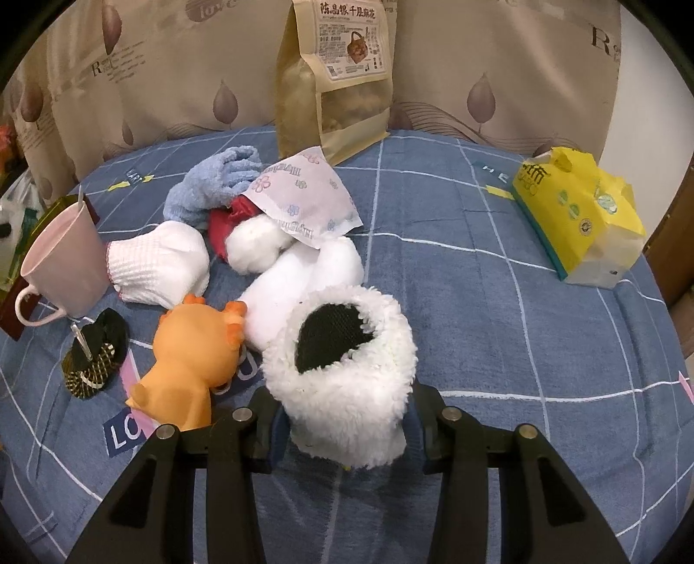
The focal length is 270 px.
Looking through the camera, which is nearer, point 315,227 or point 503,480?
point 503,480

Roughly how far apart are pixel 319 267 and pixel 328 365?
0.230 feet

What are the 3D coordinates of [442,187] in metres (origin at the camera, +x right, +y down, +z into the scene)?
(0.105, -0.117, 0.264)

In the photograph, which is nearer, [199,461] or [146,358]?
[199,461]

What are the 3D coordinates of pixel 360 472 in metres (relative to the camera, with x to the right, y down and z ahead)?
(0.007, 0.086, 0.108)

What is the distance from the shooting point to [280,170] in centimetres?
16.3

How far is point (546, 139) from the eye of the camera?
31.1cm

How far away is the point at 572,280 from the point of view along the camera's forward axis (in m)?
0.183

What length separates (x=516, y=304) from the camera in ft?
0.565

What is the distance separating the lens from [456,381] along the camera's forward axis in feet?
0.453

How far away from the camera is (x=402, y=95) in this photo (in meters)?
0.334

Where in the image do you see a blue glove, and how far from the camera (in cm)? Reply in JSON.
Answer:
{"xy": [217, 182], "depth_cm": 15.3}

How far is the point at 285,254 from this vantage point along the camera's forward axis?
15.7 cm

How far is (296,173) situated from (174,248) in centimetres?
10.3

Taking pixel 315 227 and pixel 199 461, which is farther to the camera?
pixel 315 227

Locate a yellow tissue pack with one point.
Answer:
(577, 208)

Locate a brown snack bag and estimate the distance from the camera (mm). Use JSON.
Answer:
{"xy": [338, 78], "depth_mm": 217}

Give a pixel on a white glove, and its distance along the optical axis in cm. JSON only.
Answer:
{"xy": [163, 265], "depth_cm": 15.1}

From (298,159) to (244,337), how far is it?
12.9cm

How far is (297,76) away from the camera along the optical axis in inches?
8.00

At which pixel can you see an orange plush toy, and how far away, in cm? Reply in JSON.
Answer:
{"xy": [191, 365], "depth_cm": 10.8}

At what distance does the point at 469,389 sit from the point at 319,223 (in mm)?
137

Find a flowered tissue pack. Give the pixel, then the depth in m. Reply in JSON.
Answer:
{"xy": [304, 200], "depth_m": 0.164}
